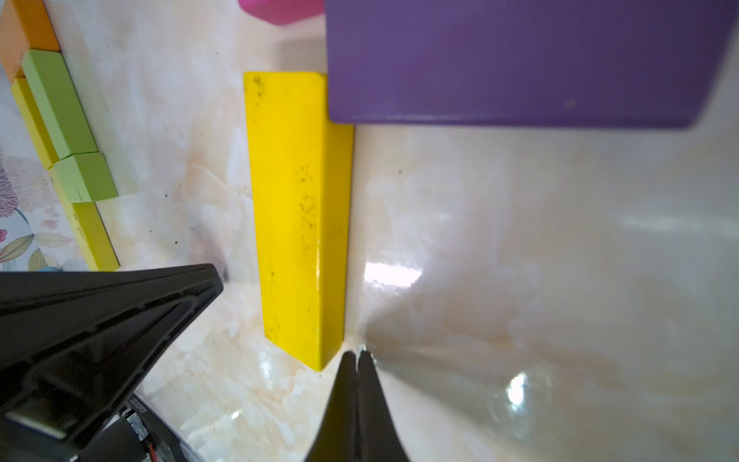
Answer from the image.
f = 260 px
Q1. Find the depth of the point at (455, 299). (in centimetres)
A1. Maybe 7.6 cm.

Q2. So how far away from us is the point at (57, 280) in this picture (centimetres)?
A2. Roughly 9.1 cm from the viewpoint.

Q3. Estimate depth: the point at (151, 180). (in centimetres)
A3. 14.9 cm from the camera.

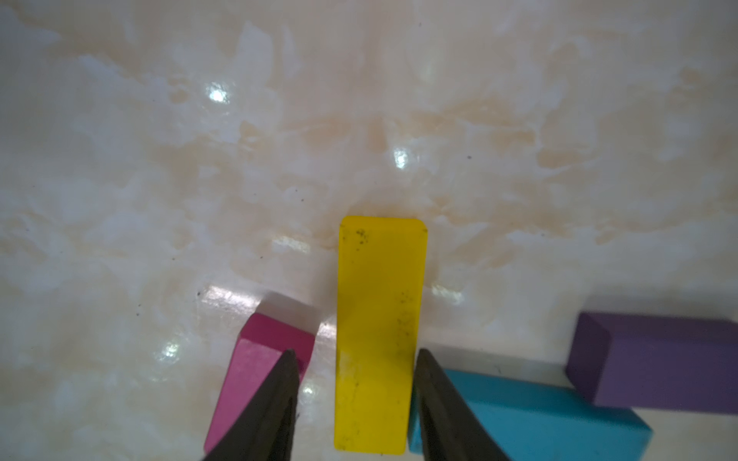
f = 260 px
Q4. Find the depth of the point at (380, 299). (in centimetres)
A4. Maybe 8.9 cm.

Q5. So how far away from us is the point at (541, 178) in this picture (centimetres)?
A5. Roughly 9.5 cm from the viewpoint.

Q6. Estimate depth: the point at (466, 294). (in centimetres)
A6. 10.6 cm from the camera.

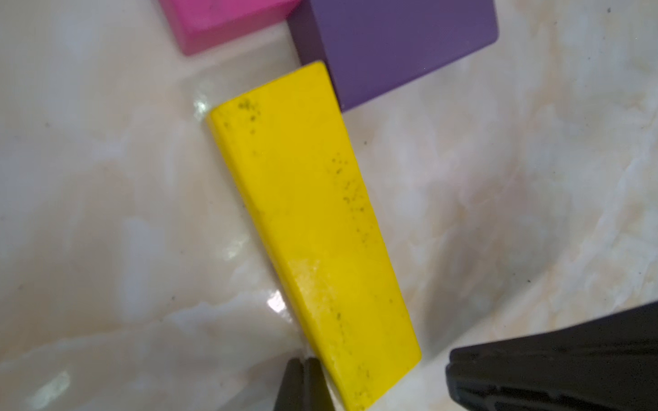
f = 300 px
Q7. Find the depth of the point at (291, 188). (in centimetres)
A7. Maybe 7.2 cm.

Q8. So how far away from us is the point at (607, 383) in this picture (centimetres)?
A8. Roughly 8.2 cm from the viewpoint.

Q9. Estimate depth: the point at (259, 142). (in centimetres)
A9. 6.7 cm from the camera.

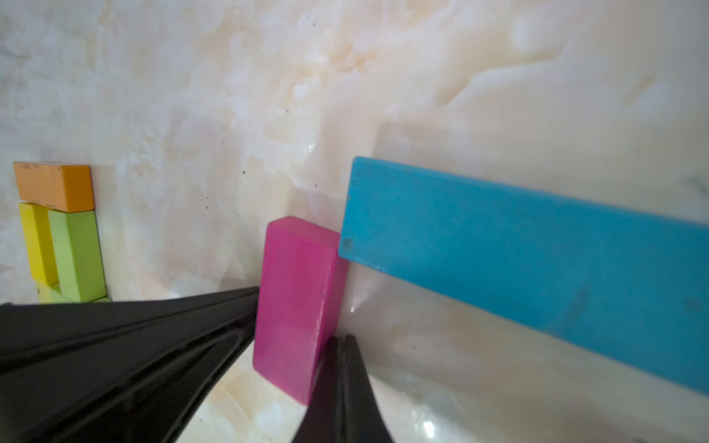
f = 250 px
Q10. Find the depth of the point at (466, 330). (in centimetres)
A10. Maybe 7.6 cm.

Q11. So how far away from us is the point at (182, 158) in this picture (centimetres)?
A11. Roughly 12.5 cm from the viewpoint.

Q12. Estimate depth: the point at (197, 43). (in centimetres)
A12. 11.0 cm from the camera.

